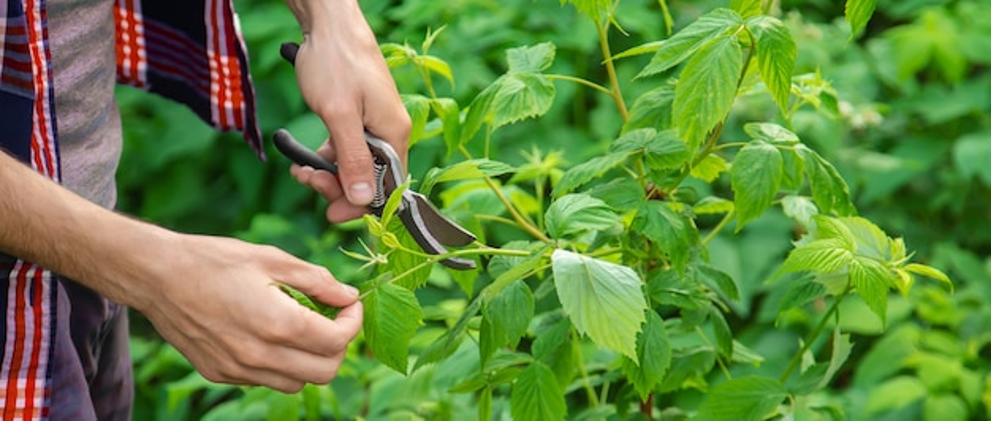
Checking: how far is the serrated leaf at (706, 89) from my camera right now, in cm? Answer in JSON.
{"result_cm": 147.3}
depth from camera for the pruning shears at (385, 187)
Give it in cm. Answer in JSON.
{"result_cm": 161.6}
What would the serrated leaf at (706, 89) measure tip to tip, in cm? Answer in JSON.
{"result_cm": 8.1}
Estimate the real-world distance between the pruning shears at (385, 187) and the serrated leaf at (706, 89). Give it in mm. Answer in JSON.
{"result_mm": 273}
